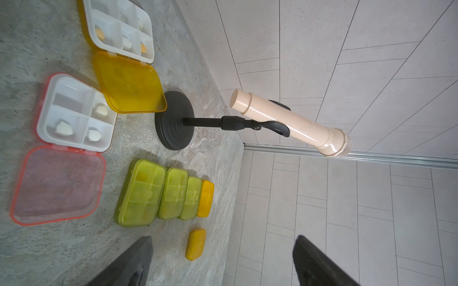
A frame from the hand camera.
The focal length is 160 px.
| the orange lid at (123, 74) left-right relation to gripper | left |
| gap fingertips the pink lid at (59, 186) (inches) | 7.3 |
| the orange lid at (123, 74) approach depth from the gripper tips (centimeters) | 16.8 |
